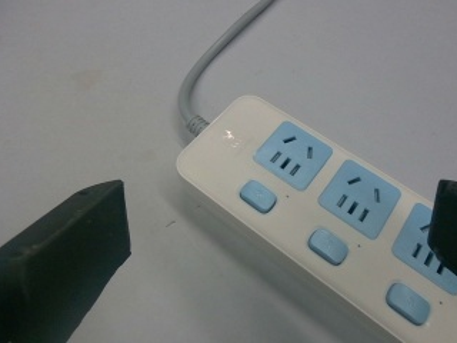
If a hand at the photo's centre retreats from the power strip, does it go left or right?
Left.

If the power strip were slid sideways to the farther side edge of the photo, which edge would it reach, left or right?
Left.

